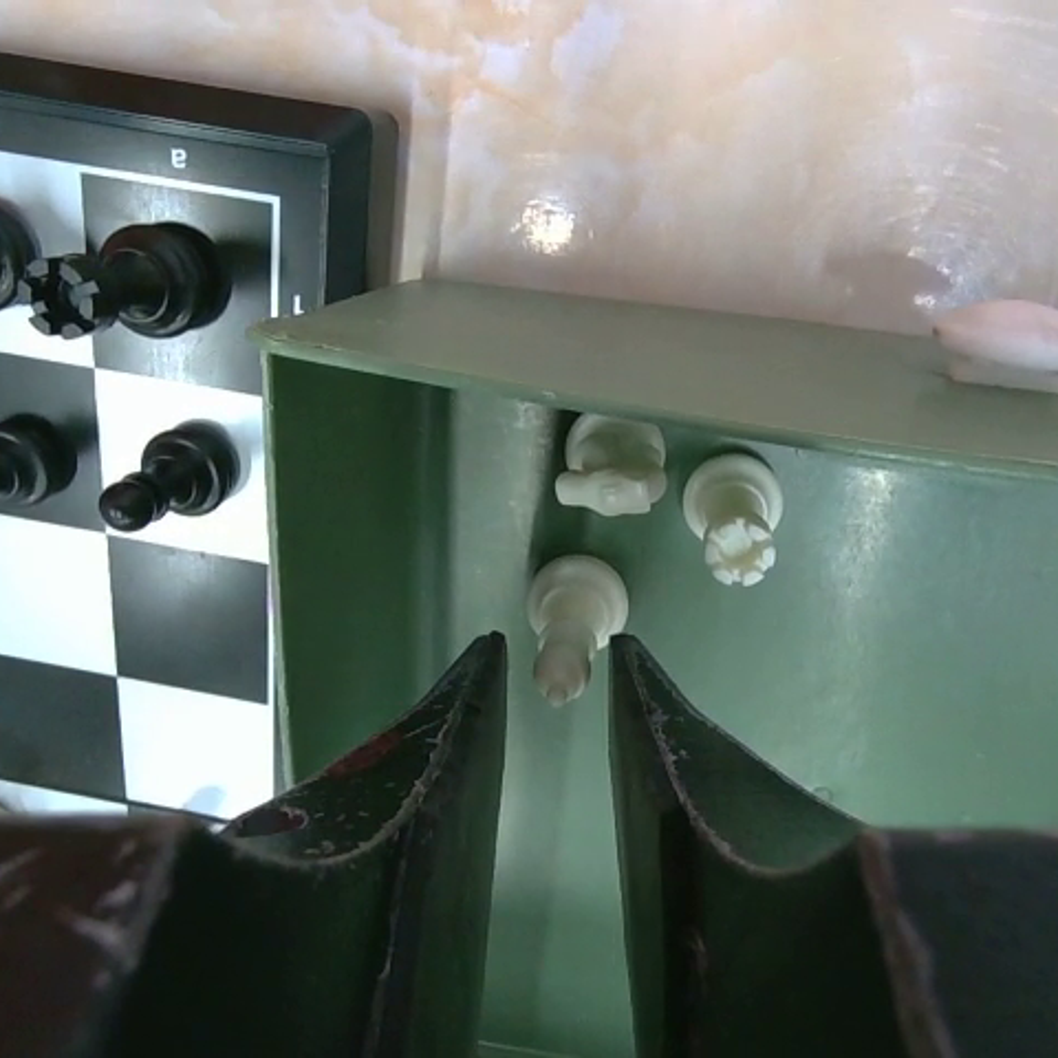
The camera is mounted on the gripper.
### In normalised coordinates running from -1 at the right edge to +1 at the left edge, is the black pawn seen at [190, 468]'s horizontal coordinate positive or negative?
positive

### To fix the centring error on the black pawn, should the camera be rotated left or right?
left

